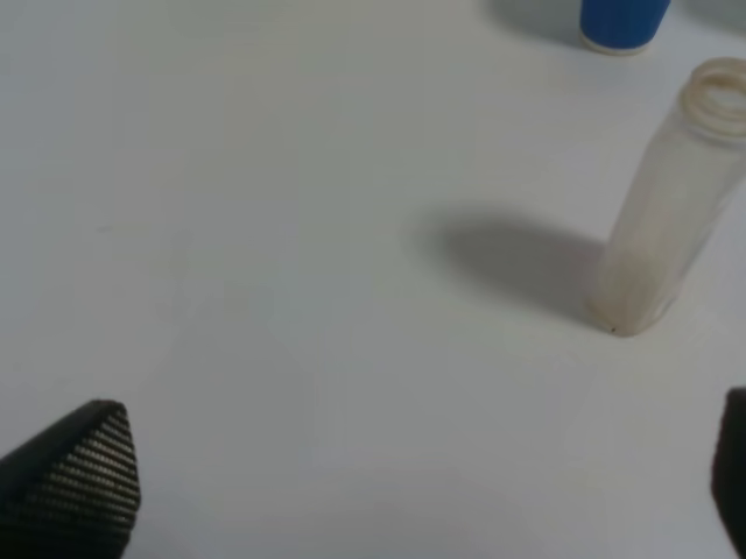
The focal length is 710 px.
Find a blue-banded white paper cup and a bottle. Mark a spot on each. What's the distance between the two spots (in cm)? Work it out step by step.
Blue-banded white paper cup: at (614, 26), depth ≈ 50.8 cm
Bottle: at (692, 168), depth ≈ 28.8 cm
Difference across the image ≈ 14.1 cm
Depth difference = 50.8 − 28.8 = 22.0 cm
Straight-line distance = √(difference across the image² + depth difference²) = √(14.1² + 22.0²) = 26.1 cm
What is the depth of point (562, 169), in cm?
46.2
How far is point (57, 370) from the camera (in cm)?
37.5
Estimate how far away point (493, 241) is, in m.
0.42
